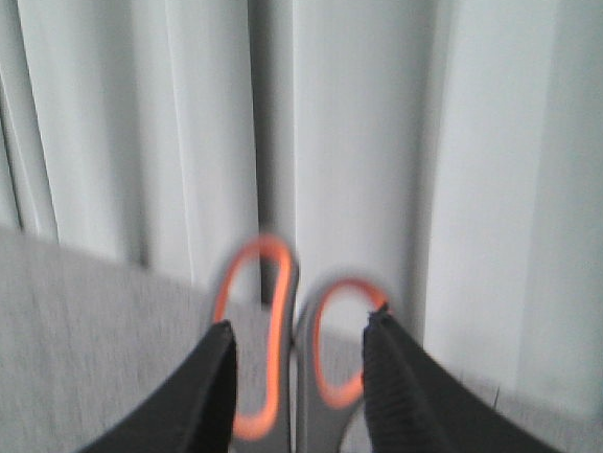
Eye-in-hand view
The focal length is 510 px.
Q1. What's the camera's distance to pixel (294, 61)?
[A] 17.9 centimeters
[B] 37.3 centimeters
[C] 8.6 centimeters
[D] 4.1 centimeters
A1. [B] 37.3 centimeters

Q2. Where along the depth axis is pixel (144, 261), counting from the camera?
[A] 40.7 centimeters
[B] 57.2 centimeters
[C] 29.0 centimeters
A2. [B] 57.2 centimeters

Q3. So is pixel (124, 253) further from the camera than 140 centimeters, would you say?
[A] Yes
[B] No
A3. [B] No

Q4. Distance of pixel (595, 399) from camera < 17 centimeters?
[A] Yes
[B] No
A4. [B] No

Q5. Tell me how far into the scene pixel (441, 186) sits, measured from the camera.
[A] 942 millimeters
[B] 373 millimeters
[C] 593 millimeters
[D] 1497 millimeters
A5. [B] 373 millimeters

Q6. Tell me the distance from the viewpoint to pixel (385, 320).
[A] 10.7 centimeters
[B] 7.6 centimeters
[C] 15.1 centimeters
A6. [A] 10.7 centimeters

